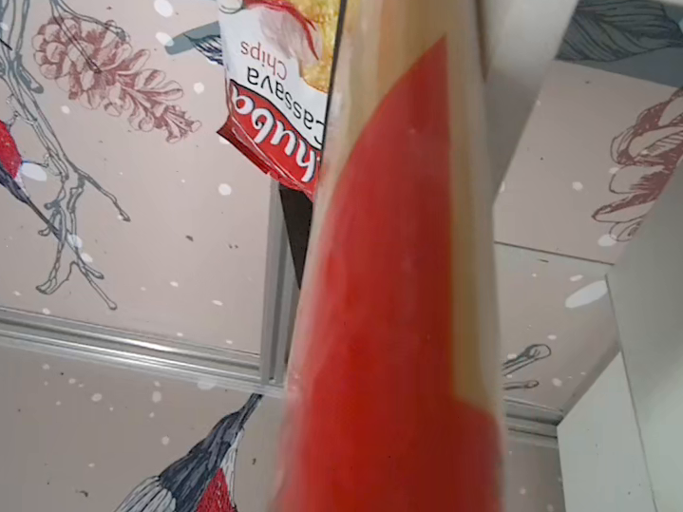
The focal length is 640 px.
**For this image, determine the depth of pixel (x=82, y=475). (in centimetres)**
86.4 cm

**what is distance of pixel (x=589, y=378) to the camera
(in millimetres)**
862 mm

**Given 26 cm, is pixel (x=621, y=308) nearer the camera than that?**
no

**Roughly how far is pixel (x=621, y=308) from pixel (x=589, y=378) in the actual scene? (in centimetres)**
48.1 cm

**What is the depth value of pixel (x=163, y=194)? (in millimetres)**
730 mm

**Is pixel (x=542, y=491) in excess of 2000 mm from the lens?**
no

